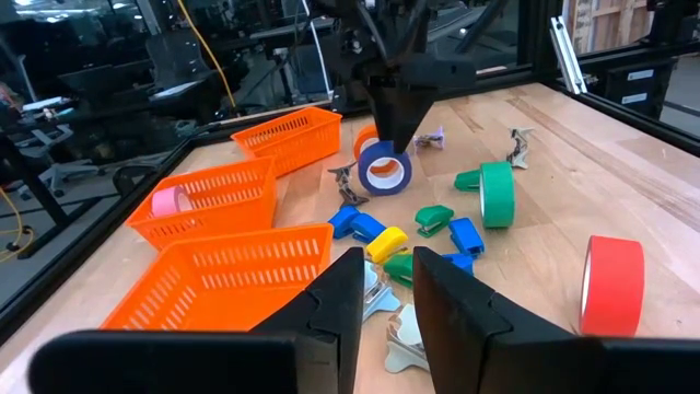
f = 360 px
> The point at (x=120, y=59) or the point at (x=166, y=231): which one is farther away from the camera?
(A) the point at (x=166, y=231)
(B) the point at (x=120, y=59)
(B)
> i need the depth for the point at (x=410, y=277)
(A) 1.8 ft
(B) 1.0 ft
(B)
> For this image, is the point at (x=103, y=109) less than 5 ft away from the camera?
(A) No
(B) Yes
(A)
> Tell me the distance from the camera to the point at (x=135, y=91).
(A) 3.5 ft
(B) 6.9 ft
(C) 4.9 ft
(B)
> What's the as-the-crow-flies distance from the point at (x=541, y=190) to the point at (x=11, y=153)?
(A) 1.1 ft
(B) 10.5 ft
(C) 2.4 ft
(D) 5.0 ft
(B)
